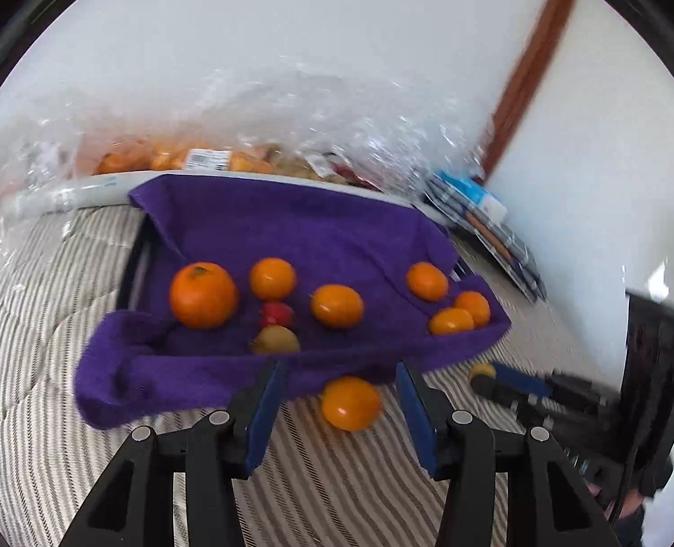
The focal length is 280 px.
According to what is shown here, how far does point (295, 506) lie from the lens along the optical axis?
10.4cm

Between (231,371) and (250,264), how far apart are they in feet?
0.378

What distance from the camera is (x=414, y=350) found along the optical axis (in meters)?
0.172

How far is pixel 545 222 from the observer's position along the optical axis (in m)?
0.519

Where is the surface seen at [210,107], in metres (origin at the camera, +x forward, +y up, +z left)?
(0.306, 0.238, 0.177)

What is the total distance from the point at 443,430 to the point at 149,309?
0.178m

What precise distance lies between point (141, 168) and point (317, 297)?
0.295 m

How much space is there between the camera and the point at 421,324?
0.777 ft

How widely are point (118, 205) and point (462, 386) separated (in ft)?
1.271

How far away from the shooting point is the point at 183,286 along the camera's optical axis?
5.60 inches

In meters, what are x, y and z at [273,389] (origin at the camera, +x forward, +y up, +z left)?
(0.093, -0.042, 0.023)

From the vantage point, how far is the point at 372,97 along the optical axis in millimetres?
368

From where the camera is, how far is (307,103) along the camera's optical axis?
35.8cm

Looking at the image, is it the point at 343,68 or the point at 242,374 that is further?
the point at 343,68

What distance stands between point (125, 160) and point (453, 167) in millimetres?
461

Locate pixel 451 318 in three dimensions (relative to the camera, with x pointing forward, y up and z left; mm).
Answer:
(220, -38, -98)

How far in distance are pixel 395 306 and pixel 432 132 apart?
0.276 m

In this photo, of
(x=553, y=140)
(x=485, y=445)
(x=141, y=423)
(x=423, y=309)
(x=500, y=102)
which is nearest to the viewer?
(x=485, y=445)

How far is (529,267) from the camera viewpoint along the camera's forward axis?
0.377m

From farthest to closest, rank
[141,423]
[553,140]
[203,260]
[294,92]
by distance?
[553,140] > [294,92] > [203,260] > [141,423]

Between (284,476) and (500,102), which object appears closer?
(284,476)

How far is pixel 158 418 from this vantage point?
11.3 cm

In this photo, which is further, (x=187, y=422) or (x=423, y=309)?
(x=423, y=309)
